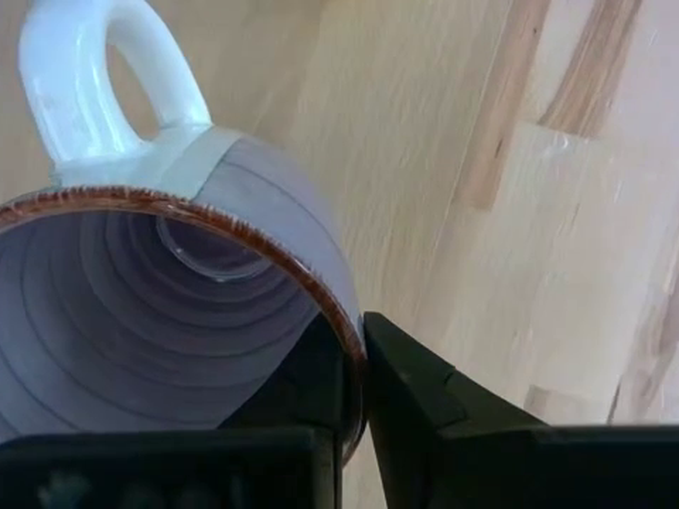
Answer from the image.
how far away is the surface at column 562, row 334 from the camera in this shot Roughly 24.6 centimetres
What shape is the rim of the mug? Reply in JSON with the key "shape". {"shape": "round"}
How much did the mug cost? Can't tell from the photo.
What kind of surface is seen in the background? It is a light wooden surface with darker streaks in the grain.
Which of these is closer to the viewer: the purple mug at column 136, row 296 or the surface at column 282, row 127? The purple mug at column 136, row 296
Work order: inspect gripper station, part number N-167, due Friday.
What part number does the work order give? N-167
